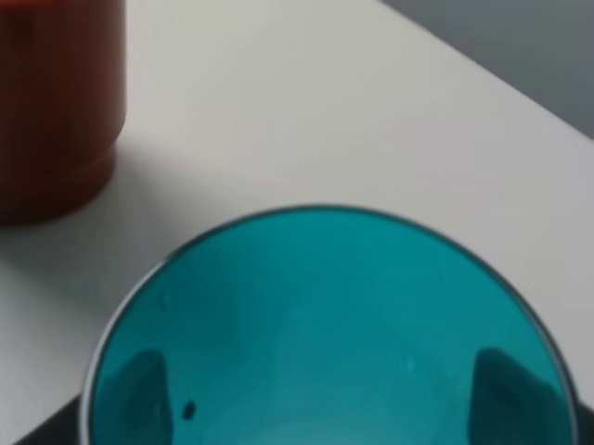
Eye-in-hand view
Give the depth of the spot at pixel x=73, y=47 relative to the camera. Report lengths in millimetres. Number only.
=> 161
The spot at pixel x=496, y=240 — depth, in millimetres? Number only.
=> 260
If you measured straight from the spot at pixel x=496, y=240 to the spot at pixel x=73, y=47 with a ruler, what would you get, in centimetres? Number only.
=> 19.2
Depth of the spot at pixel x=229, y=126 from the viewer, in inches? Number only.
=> 10.6
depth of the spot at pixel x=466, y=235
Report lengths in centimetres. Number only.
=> 25.8
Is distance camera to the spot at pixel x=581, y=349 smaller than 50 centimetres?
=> Yes
